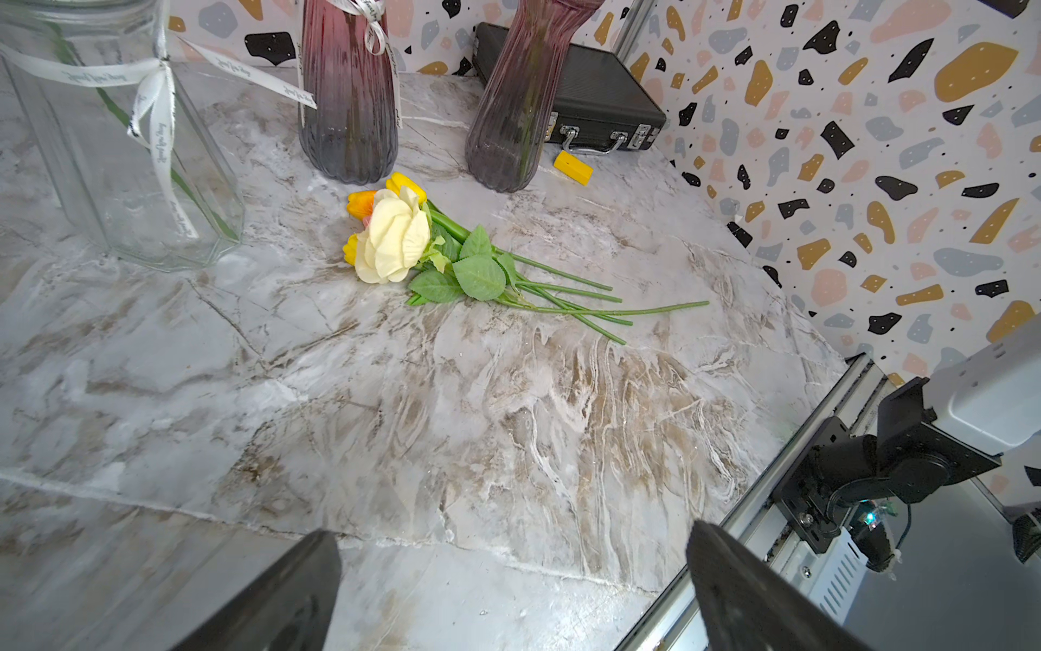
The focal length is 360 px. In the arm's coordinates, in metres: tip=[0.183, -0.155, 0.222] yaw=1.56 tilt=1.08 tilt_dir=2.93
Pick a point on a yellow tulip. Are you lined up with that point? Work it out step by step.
Yellow tulip: pixel (352, 242)
Where the gripper would land if lowered vertically: (410, 577)
Error right in the image ~ -0.094 m
Error up in the image ~ 0.243 m
Image right, in the arm's axes = (cos(yaw), sin(yaw)) = (cos(1.56), sin(1.56)) = (0.011, 1.000)
Image up, in the arm's axes = (-sin(yaw), cos(yaw)) = (-1.000, 0.011)
Move = error right * image right + error up * image up = -0.094 * (0.011, 1.000) + 0.243 * (-1.000, 0.011) = (-0.244, -0.091) m
Target = tip + move = (0.183, -0.155) + (-0.244, -0.091) = (-0.061, -0.246) m
Length of the move = sqrt((-0.244)**2 + (-0.091)**2) = 0.260 m
Lined up (within 0.02 m)? 0.260 >= 0.02, so no
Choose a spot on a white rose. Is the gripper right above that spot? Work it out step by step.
White rose: pixel (392, 242)
Where the gripper would land if lowered vertically: (410, 577)
Error right in the image ~ -0.057 m
Error up in the image ~ 0.217 m
Image right, in the arm's axes = (cos(yaw), sin(yaw)) = (cos(1.56), sin(1.56)) = (0.011, 1.000)
Image up, in the arm's axes = (-sin(yaw), cos(yaw)) = (-1.000, 0.011)
Move = error right * image right + error up * image up = -0.057 * (0.011, 1.000) + 0.217 * (-1.000, 0.011) = (-0.218, -0.055) m
Target = tip + move = (0.183, -0.155) + (-0.218, -0.055) = (-0.035, -0.210) m
Length of the move = sqrt((-0.218)**2 + (-0.055)**2) = 0.225 m
Lined up (within 0.02 m)? 0.225 >= 0.02, so no
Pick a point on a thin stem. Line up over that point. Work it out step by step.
Thin stem: pixel (540, 286)
Where the gripper would land if lowered vertically: (410, 577)
Error right in the image ~ 0.108 m
Error up in the image ~ 0.276 m
Image right, in the arm's axes = (cos(yaw), sin(yaw)) = (cos(1.56), sin(1.56)) = (0.011, 1.000)
Image up, in the arm's axes = (-sin(yaw), cos(yaw)) = (-1.000, 0.011)
Move = error right * image right + error up * image up = 0.108 * (0.011, 1.000) + 0.276 * (-1.000, 0.011) = (-0.275, 0.111) m
Target = tip + move = (0.183, -0.155) + (-0.275, 0.111) = (-0.092, -0.044) m
Length of the move = sqrt((-0.275)**2 + 0.111**2) = 0.297 m
Lined up before the move (within 0.02 m)? 0.297 >= 0.02, so no
